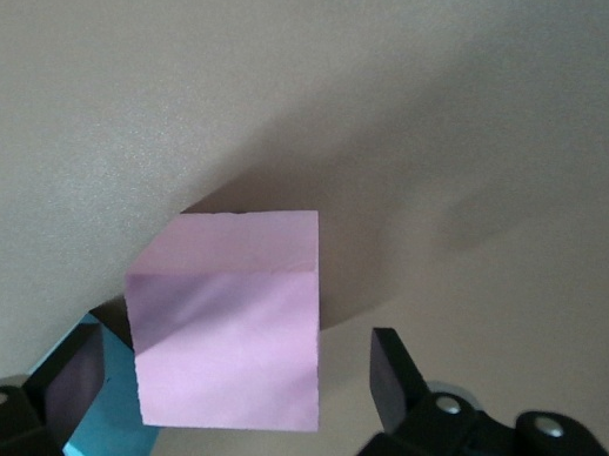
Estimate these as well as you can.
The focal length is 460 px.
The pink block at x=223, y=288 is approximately 6 centimetres in width.
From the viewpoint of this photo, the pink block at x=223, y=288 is 14 centimetres away.
